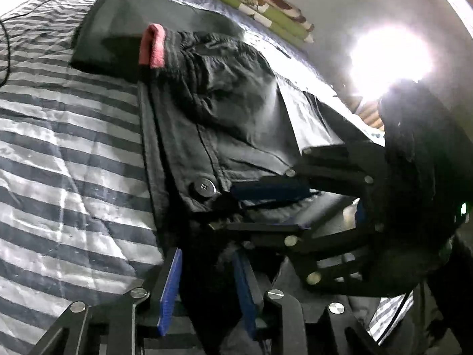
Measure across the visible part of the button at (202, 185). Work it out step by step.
Actual size ≈ 1.9 cm
Opposite edges: (196, 179), (213, 196)
Apparent size = √((213 - 196)² + (196 - 179)²) = 24 px
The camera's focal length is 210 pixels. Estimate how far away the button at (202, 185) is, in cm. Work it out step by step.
Depth = focal length · actual size / apparent size = 210 · 1.9 / 24 = 16.6 cm
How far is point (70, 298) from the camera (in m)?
0.099
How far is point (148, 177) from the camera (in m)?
0.161
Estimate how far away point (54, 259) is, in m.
0.104
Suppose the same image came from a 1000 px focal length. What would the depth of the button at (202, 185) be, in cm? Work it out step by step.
Depth = focal length · actual size / apparent size = 1000 · 1.9 / 24 = 79.2 cm
